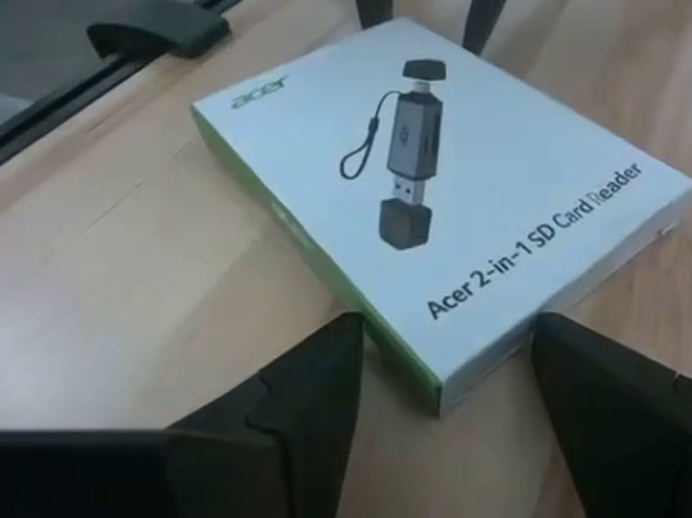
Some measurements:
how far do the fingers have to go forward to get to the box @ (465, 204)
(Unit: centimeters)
2.2

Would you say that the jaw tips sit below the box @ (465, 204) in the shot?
Yes.

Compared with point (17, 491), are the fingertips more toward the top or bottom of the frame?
Top.

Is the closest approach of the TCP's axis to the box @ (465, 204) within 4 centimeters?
Yes.

